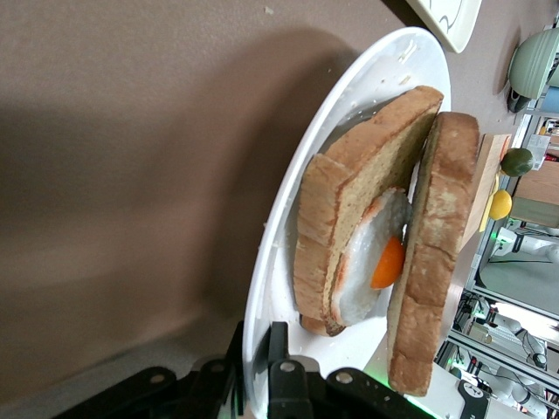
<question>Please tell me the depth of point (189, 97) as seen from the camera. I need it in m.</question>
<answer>0.11 metres</answer>
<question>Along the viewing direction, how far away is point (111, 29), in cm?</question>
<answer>8 centimetres</answer>
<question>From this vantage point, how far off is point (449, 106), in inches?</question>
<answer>9 inches</answer>
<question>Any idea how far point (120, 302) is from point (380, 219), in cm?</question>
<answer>12 centimetres</answer>
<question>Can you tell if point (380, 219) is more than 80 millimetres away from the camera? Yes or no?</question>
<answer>yes</answer>
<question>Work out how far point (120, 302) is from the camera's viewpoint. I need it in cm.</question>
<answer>11 centimetres</answer>
